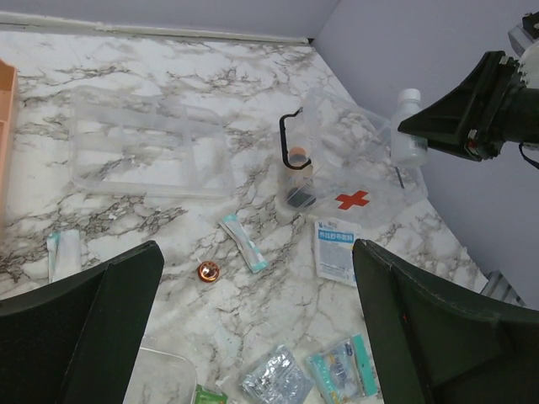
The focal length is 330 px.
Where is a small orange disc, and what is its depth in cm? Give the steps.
Location: (208, 269)
Opposite edges: (197, 271), (219, 271)
Size in the image = 219 - 197 = 22 px
Actual size: about 2.7 cm
Depth = focal length * actual size / size in the image = 330 * 2.7 / 22 = 40.5 cm
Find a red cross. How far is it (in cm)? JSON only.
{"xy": [349, 201], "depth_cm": 51.0}
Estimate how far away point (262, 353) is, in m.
0.392
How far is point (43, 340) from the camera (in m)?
0.072
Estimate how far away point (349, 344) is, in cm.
44.0
